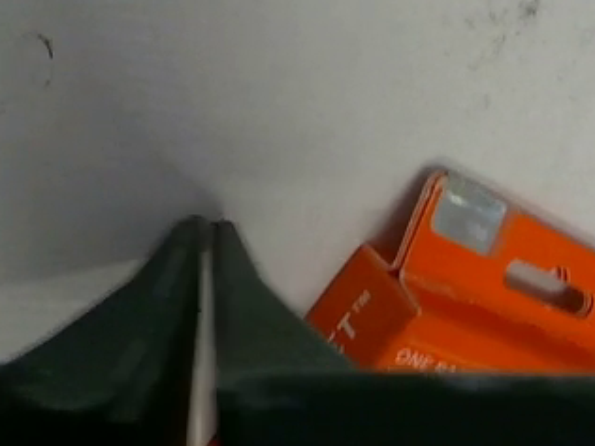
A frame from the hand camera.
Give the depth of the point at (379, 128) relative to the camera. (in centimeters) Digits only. 15.5
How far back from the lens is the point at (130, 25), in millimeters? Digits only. 123
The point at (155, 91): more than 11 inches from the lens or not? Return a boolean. False
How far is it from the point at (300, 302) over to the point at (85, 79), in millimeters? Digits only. 75
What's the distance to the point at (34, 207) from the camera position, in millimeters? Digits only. 136
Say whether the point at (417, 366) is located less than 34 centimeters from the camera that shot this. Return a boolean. True
